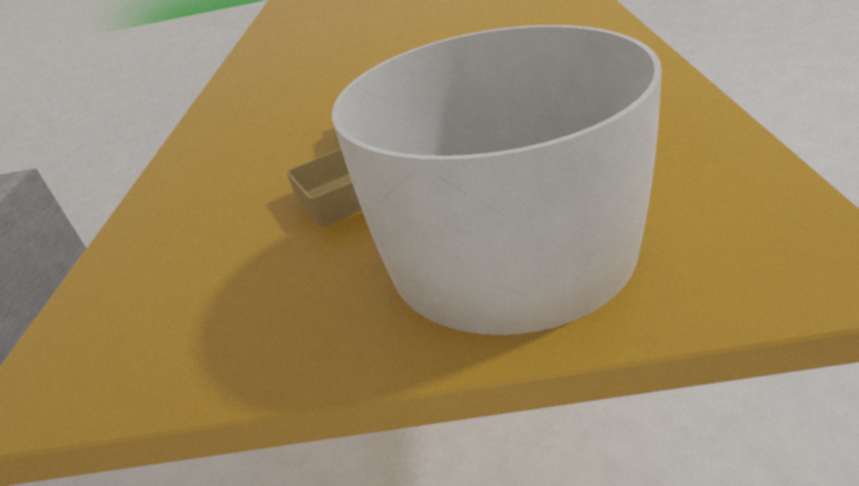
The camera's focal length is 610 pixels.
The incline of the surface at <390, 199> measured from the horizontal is 89°.
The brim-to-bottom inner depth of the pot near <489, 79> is 13.4cm.
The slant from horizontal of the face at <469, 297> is 83°.
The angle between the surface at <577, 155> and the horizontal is 90°.
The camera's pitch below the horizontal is 35°.
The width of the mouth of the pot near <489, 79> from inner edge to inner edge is 20.0cm.
